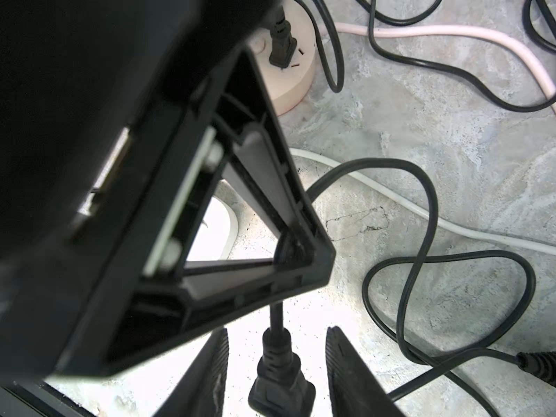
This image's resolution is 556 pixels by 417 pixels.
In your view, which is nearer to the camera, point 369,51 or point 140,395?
point 140,395

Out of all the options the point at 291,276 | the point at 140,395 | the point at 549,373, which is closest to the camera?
the point at 291,276

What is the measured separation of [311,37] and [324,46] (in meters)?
0.036

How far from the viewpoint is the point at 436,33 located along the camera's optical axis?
9.04 inches

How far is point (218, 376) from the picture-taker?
3.24 inches

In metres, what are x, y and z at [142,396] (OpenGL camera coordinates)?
(-0.123, -0.159, -0.211)

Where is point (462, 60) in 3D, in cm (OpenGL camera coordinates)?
(17.7, 13.2, -22.8)

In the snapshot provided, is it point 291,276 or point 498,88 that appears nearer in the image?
point 291,276

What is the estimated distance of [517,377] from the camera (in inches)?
7.43

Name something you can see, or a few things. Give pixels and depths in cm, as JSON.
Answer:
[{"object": "round peach hub", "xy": [291, 72], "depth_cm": 20.9}]

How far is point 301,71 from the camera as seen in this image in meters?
0.208

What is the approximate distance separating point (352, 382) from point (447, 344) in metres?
0.185

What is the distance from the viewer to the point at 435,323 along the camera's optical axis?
19.9cm

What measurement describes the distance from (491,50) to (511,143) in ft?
0.285

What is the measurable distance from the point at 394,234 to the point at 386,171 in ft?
0.179

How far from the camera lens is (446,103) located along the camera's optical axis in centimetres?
22.4

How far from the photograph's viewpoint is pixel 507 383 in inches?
7.43

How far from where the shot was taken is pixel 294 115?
235 mm
